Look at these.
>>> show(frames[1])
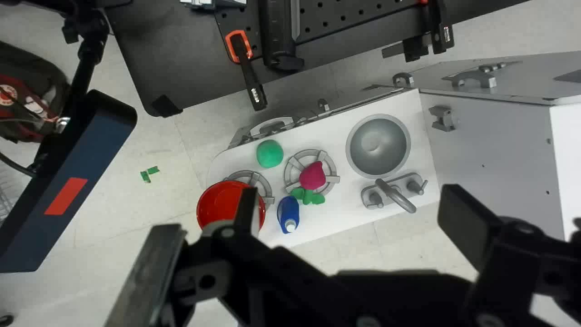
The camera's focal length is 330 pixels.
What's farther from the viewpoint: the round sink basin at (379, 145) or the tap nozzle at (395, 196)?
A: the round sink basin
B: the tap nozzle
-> A
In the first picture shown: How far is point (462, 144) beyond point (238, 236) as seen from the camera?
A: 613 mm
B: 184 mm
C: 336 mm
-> A
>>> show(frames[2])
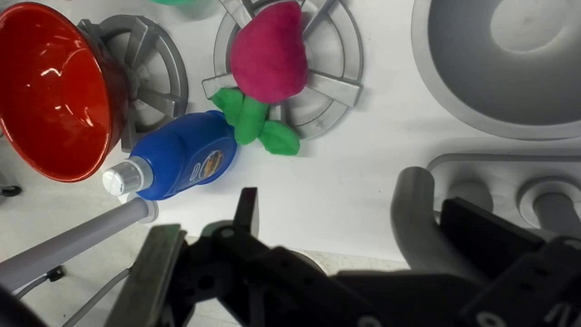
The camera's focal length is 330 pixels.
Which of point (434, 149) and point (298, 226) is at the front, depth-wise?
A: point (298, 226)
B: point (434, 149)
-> B
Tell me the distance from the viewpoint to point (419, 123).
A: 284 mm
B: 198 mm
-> A
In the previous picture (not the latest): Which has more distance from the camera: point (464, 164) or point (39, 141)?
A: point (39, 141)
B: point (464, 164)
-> A
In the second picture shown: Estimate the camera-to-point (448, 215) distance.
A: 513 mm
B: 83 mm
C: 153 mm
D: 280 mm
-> C
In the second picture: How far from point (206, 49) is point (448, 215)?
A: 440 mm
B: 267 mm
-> B
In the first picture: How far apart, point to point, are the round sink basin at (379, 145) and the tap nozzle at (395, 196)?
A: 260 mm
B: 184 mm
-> B
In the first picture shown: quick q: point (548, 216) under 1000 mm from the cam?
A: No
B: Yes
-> B
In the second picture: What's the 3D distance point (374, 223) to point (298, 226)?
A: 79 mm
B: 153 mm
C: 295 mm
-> A
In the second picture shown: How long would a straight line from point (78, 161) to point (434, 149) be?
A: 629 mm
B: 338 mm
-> B
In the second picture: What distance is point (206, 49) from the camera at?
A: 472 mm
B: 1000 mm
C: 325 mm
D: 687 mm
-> C
